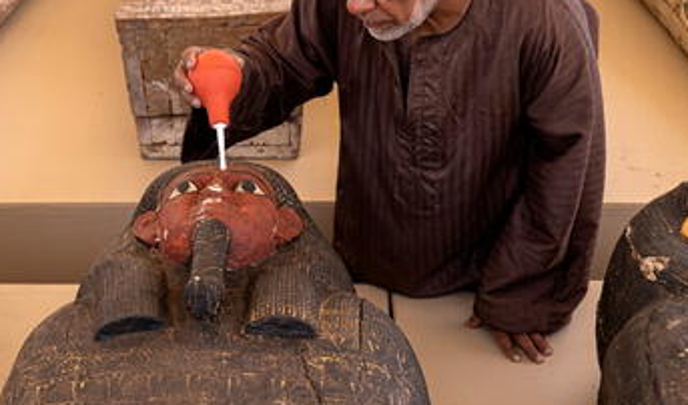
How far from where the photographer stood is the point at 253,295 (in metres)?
1.95

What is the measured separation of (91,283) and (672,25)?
2414 millimetres

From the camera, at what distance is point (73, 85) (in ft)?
11.6

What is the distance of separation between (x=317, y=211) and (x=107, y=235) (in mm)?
578

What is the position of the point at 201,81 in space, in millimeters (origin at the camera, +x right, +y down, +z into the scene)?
(-289, -246, 2257)

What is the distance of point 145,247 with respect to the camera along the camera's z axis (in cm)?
213

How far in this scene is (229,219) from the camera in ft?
6.79

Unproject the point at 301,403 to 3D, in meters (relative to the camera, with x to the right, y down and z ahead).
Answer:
(-0.07, 0.32, 1.76)

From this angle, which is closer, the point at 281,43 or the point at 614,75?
the point at 281,43

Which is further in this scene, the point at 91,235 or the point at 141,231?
the point at 91,235

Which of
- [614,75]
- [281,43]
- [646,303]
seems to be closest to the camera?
[646,303]

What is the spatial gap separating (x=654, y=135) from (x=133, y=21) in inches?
59.8

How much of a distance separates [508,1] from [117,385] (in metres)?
1.03

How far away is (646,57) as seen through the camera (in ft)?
12.1

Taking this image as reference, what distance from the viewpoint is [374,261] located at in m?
2.64

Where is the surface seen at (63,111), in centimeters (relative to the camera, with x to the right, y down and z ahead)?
(-86, -28, 340)

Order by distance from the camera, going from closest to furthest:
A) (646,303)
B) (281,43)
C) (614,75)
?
(646,303), (281,43), (614,75)

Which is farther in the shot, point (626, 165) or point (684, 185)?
point (626, 165)

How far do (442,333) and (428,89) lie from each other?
0.62 metres

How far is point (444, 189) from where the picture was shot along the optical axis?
95.1 inches

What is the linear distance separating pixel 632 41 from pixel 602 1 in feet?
1.05

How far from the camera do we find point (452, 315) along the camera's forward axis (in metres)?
2.62

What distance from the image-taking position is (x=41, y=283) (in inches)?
118
